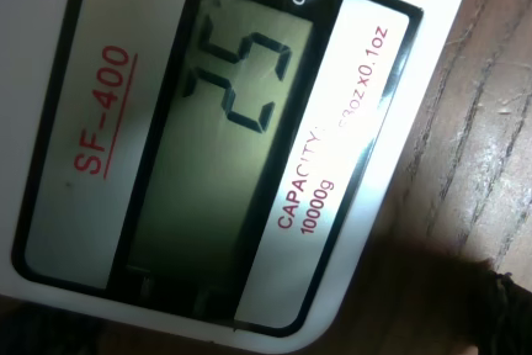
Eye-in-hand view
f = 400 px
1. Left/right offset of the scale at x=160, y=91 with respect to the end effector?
left 22mm
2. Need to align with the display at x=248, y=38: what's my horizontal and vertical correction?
left 6mm and up 61mm
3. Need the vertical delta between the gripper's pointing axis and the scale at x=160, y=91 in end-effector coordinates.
up 52mm
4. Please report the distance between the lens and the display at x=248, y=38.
70mm
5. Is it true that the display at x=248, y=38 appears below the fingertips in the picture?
no
